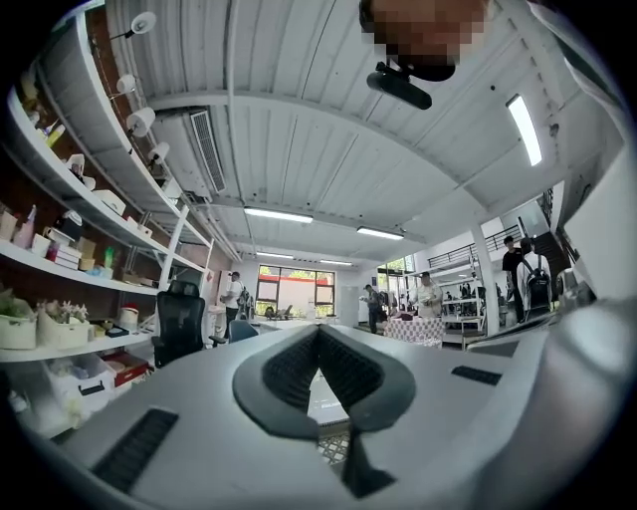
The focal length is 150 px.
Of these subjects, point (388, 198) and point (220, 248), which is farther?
point (220, 248)

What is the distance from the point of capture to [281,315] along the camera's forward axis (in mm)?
4826

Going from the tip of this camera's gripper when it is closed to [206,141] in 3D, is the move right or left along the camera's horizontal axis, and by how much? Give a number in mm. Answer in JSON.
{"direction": "left", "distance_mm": 1282}

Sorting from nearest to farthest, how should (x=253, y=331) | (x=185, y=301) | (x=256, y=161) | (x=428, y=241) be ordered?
(x=185, y=301)
(x=253, y=331)
(x=256, y=161)
(x=428, y=241)

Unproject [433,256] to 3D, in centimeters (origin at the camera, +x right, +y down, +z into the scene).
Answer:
(506.4, 14.9, 554.9)

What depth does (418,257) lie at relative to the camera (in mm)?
5490

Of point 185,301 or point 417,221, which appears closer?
point 185,301

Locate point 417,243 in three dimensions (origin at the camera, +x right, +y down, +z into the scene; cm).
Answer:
(303.8, -28.9, 402.2)

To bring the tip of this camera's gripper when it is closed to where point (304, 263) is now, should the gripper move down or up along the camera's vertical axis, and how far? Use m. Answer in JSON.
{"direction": "down", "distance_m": 0.317}

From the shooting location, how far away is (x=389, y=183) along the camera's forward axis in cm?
222.6

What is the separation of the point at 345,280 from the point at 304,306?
173.4cm

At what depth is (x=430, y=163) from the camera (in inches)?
58.93

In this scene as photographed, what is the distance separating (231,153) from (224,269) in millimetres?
4327

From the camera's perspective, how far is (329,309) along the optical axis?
5083mm

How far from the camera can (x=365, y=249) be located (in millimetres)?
4940

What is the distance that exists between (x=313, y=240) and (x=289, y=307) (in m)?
2.420

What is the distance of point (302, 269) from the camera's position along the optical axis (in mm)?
5255

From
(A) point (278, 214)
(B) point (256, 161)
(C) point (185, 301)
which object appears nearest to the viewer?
(C) point (185, 301)

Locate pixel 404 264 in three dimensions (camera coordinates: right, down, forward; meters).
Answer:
(3.259, 0.424, 5.092)

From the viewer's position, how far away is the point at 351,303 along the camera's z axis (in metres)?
5.304

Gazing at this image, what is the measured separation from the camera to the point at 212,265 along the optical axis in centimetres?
398.6

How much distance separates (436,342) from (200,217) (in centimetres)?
457.3

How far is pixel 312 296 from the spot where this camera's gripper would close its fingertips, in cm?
524.1

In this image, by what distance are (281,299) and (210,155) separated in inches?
177.23

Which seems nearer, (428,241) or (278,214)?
(278,214)

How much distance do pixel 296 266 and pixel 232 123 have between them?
14.741ft

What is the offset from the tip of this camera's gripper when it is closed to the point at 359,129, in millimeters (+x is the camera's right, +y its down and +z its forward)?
(437, -1331, 1153)
